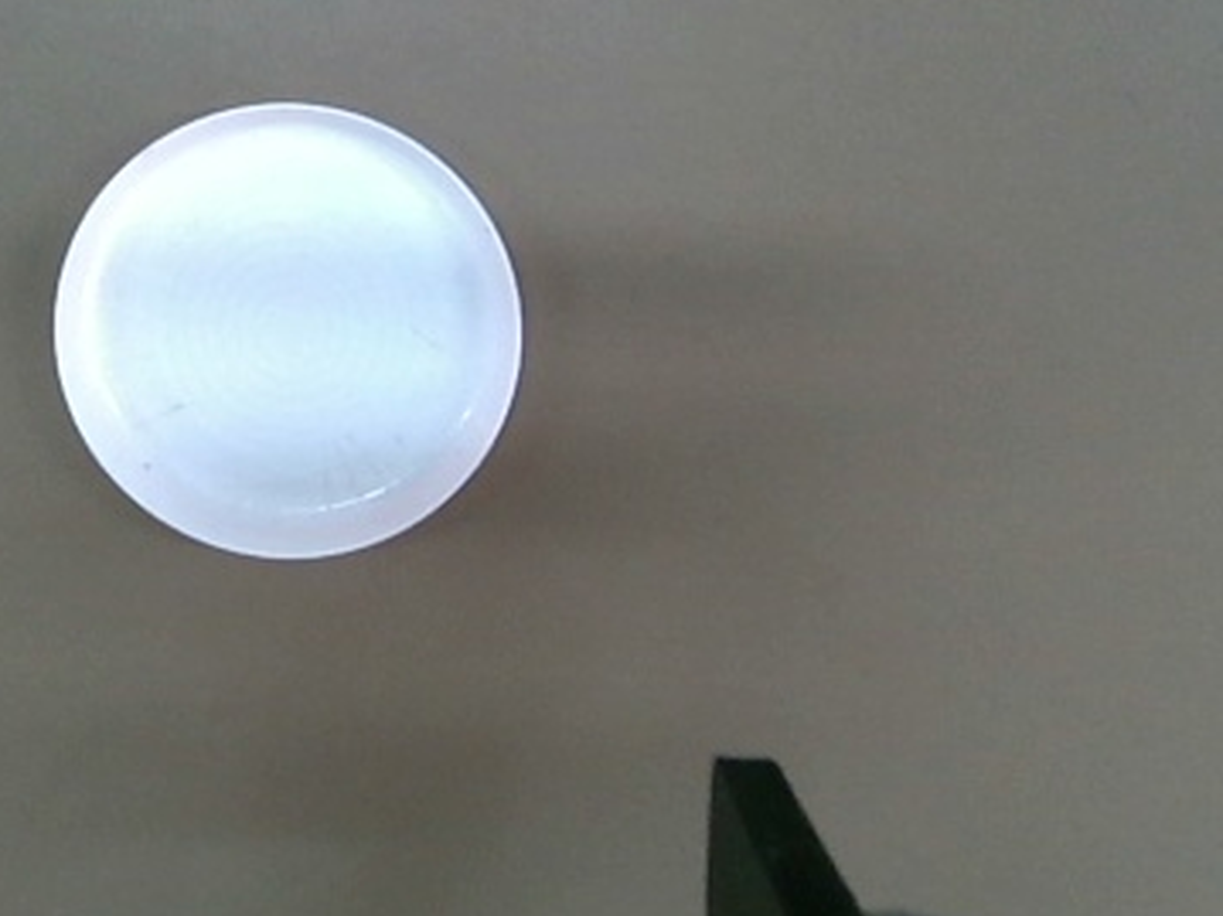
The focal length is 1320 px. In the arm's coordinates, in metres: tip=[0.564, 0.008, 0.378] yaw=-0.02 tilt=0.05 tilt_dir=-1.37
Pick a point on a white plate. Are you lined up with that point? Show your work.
White plate: at (287, 294)
Spot straight below the gripper: (374, 298)
Error right in the image ≈ -0.035 m
Error up in the image ≈ 0.002 m
Image right, in the arm's axes = (cos(yaw), sin(yaw)) = (cos(-0.02), sin(-0.02)) = (1.000, -0.020)
Image up, in the arm's axes = (-sin(yaw), cos(yaw)) = (0.020, 1.000)
Move = error right × image right + error up × image up = -0.035 × (1.000, -0.020) + 0.002 × (0.020, 1.000) = (-0.035, 0.003) m
Goal = tip + move = (0.564, 0.008) + (-0.035, 0.003) = (0.529, 0.011) m
Distance to move = √((-0.035)² + 0.003²) = 0.035 m
Lined up (within 0.02 m)? 0.035 ≥ 0.02, so no
